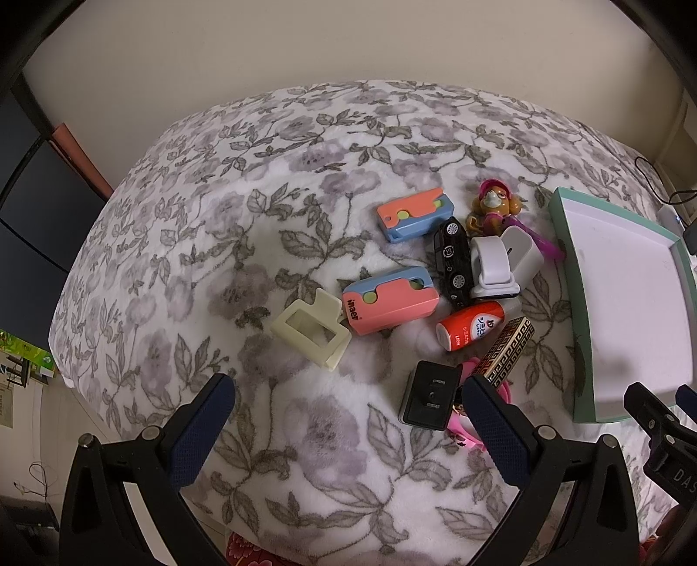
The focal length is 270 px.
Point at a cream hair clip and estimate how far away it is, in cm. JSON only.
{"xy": [311, 331], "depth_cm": 20.1}
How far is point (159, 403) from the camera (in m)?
0.209
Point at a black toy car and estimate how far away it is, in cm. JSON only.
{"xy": [453, 261], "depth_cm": 18.8}
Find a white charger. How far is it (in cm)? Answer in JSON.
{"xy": [501, 266], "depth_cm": 14.7}
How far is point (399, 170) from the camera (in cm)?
27.1
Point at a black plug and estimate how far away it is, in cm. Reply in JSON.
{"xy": [431, 394], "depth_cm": 13.4}
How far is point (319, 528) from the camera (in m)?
0.148
